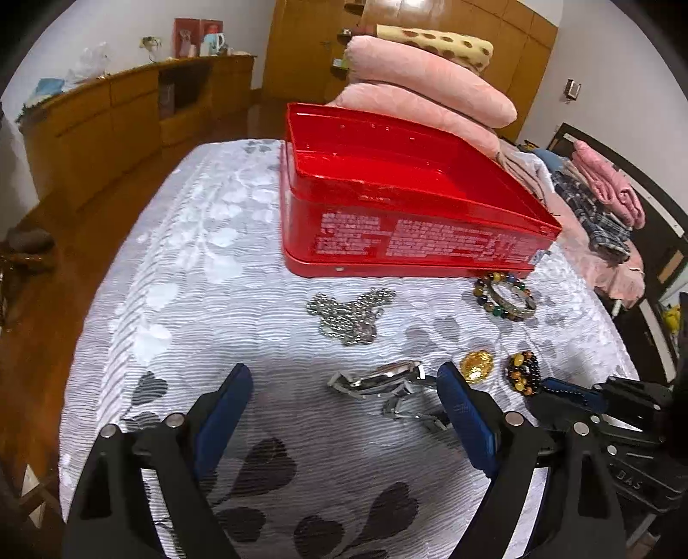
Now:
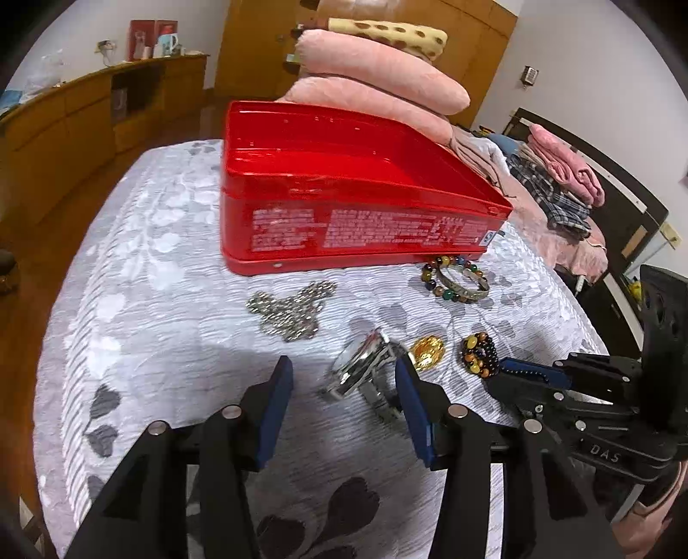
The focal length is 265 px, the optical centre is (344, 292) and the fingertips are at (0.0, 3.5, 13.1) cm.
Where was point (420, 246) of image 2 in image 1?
[474, 261]
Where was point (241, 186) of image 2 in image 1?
[309, 188]
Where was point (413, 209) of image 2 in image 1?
[472, 224]
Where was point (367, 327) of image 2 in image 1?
[422, 337]
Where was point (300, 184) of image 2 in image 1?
[370, 192]
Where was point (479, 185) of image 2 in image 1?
[529, 203]
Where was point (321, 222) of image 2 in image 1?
[386, 231]
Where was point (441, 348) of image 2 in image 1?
[490, 363]
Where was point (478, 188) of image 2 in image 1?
[528, 205]
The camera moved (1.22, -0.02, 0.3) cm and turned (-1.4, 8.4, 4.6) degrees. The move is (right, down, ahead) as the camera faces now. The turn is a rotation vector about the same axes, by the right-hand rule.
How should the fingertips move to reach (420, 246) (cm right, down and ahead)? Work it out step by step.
Match in image 1: (474, 261)
Lens distortion: small
With the camera's turn undone = (474, 261) rotated by (1.4, -8.4, -4.6) degrees = (426, 248)
Parallax in x = 426 − 420 = 6 px, too small to triangulate
Depth ≈ 19.6 cm
Right of the camera ≈ 5.9 cm
Down from the camera ≈ -3.6 cm
From the fingertips = (right, down, depth) − fingertips = (5.9, -3.6, 19.6) − (0.0, 3.5, 13.1) = (5.9, -7.1, 6.5) cm
Between the fingers? no
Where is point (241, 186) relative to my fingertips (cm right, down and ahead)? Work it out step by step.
Match in image 1: (309, 188)
Lens distortion: too large to triangulate
Depth ≈ 11.2 cm
Right of the camera ≈ -4.9 cm
Down from the camera ≈ -5.1 cm
From the fingertips = (right, down, depth) − fingertips = (-4.9, -5.1, 11.2) − (0.0, 3.5, 13.1) = (-4.9, -8.6, -1.9) cm
Between the fingers? no
